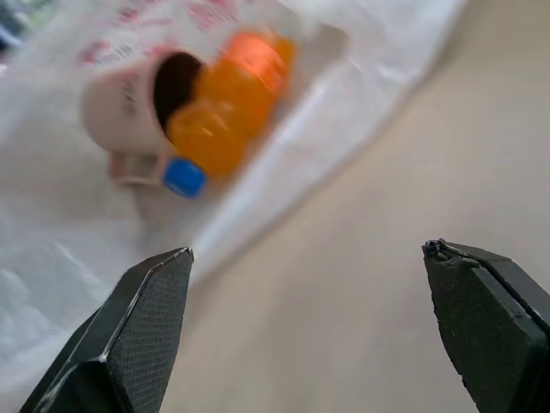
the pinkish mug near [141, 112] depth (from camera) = 214 millimetres
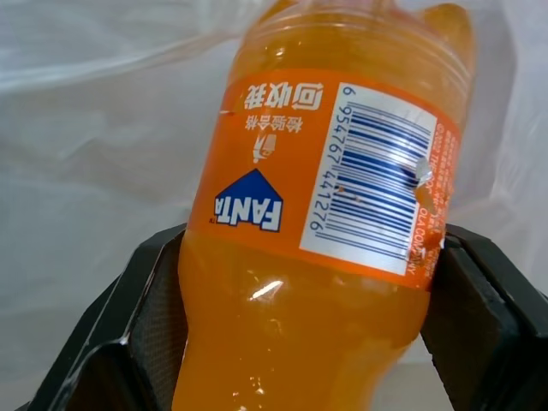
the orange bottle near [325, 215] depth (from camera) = 63 millimetres
